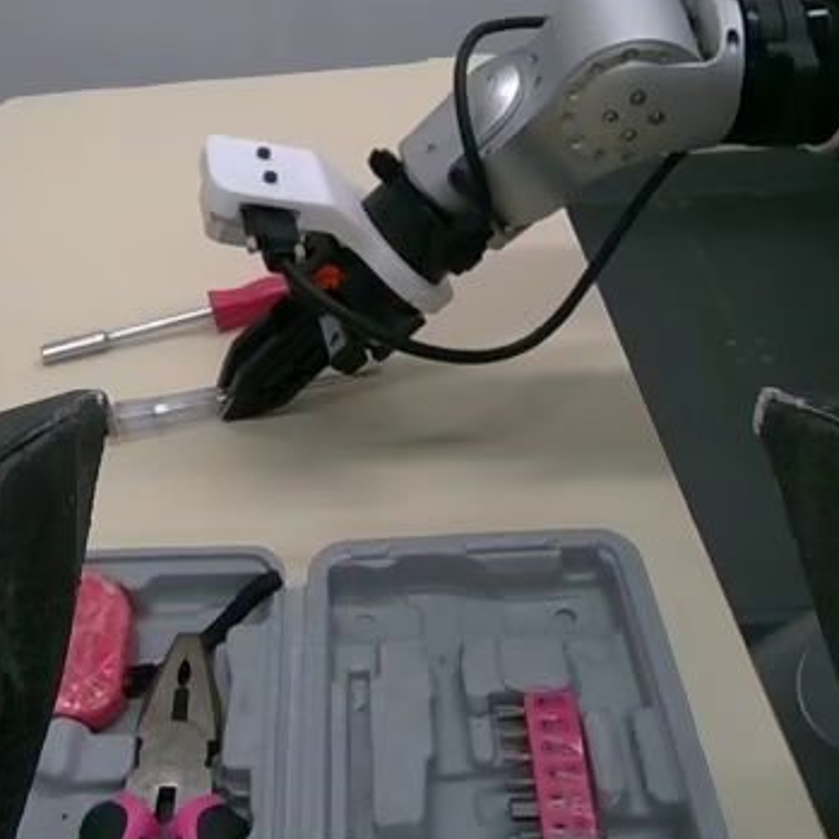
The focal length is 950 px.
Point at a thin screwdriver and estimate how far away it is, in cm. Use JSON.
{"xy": [231, 308], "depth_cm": 46.4}
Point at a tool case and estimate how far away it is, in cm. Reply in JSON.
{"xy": [364, 686], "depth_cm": 30.6}
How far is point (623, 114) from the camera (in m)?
0.339
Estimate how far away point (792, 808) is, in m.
0.278
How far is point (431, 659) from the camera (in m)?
0.312
